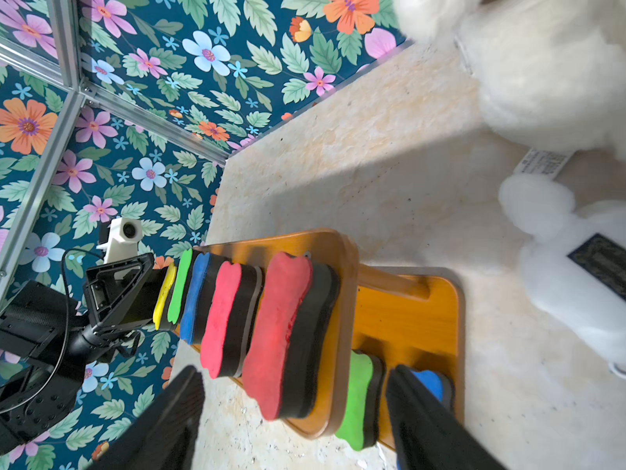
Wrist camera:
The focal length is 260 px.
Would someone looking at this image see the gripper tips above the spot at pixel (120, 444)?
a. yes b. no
a

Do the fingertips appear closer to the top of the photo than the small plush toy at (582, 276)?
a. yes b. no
b

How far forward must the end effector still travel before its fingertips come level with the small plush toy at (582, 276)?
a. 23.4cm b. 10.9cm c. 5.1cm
c

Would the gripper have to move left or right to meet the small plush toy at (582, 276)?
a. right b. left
a

